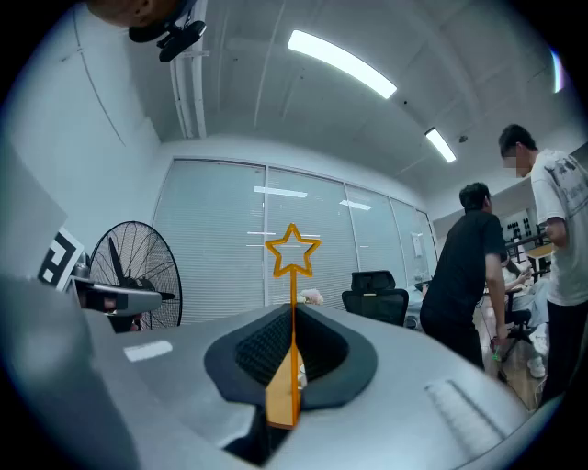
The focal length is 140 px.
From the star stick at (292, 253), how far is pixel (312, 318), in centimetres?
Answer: ~128.4 cm
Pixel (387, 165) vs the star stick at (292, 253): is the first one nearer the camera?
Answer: no
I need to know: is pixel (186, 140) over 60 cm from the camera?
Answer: yes
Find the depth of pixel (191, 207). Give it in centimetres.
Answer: ~114.7 cm
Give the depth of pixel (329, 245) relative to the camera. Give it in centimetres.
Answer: ~153.6 cm
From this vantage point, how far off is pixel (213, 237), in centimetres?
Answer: ~115.2 cm
